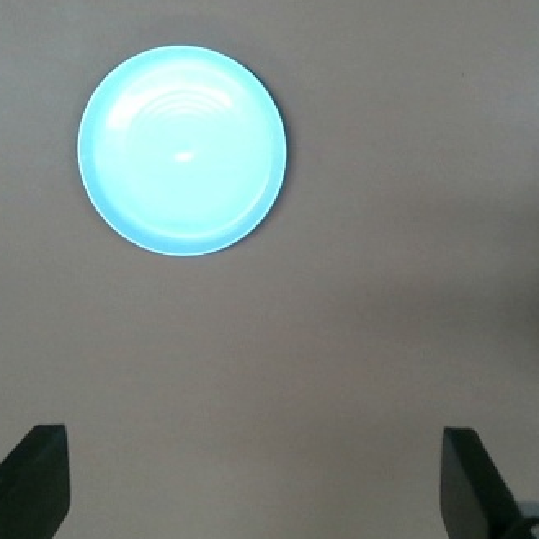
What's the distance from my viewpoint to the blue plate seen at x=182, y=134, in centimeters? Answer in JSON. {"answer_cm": 57.2}
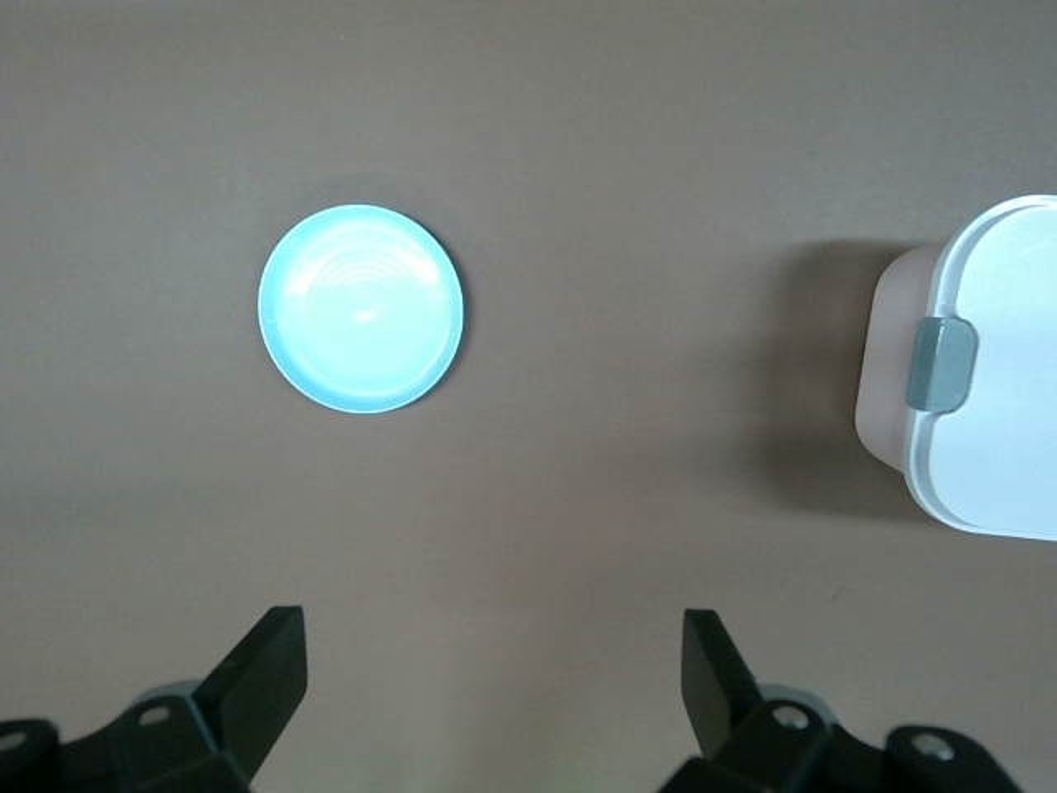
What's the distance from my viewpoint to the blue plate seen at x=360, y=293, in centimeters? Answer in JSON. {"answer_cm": 58.4}
